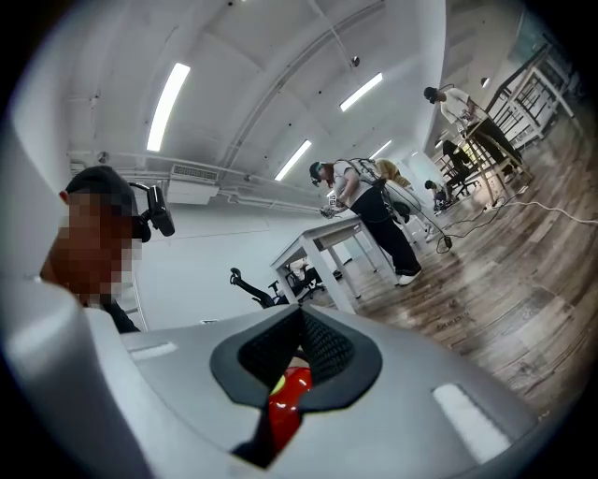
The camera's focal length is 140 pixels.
- farther target (point (333, 295), point (417, 238)): point (417, 238)
- farther target (point (240, 134), point (266, 213)): point (266, 213)
- farther target (point (328, 157), point (177, 208)): point (328, 157)
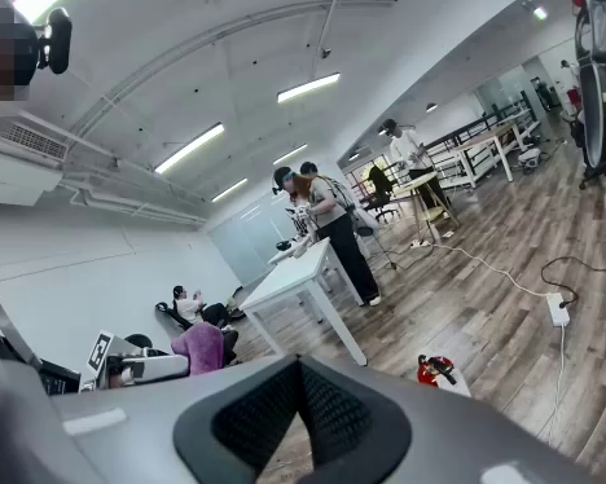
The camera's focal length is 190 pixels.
- farther target (point (140, 240), point (242, 242)): point (242, 242)
- farther target (point (382, 141), point (460, 227)): point (382, 141)
- farther target (point (469, 168), point (444, 179)): point (444, 179)
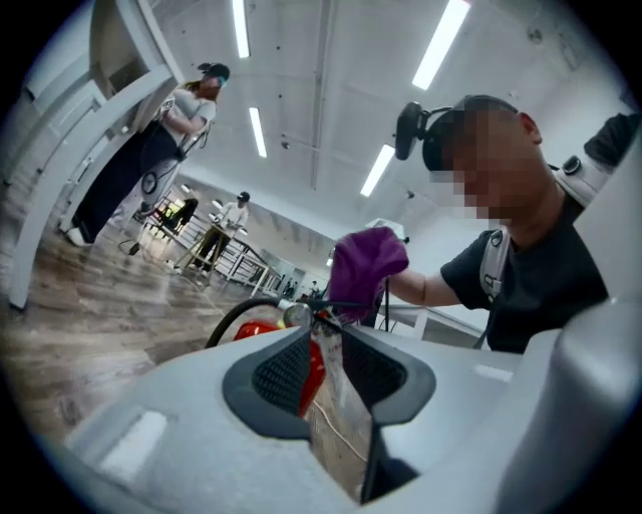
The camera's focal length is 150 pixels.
- farther target (point (423, 174), point (237, 195)): point (237, 195)
- farther target (point (197, 163), point (222, 312)): point (197, 163)
- farther target (point (295, 166), point (263, 151)): point (295, 166)
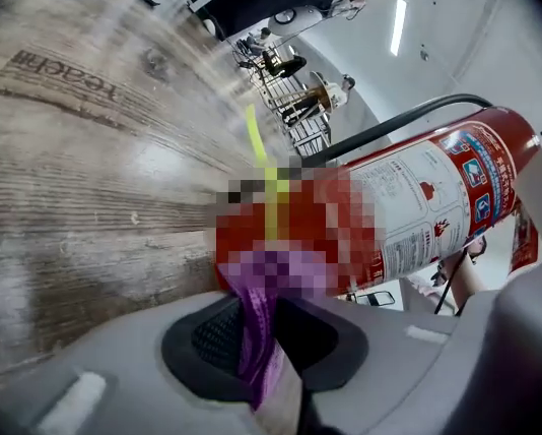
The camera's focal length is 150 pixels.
- farther target (point (176, 166), point (118, 210)): point (176, 166)
- farther target (point (288, 156), point (165, 256)): point (288, 156)
- farther target (point (147, 255), point (190, 207)): point (190, 207)
